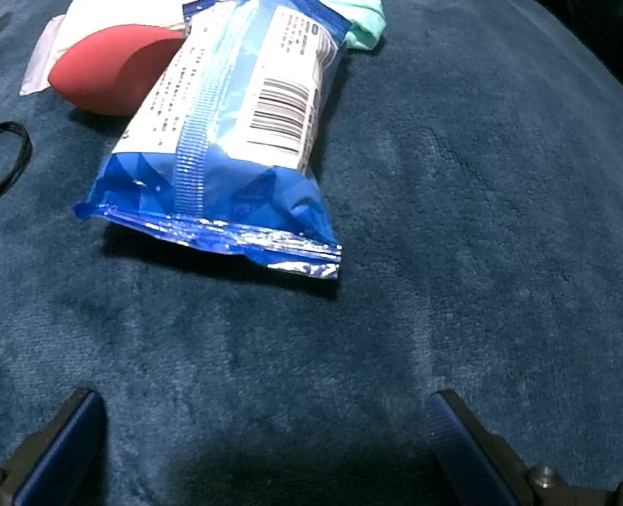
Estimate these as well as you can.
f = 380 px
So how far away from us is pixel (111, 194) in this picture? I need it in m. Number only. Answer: 0.108
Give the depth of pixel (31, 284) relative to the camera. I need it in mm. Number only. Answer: 109
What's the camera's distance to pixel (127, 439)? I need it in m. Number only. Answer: 0.096
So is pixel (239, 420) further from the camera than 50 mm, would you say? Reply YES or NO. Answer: YES
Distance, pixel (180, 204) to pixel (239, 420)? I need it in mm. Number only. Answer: 70
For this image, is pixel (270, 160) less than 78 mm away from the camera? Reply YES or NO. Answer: NO
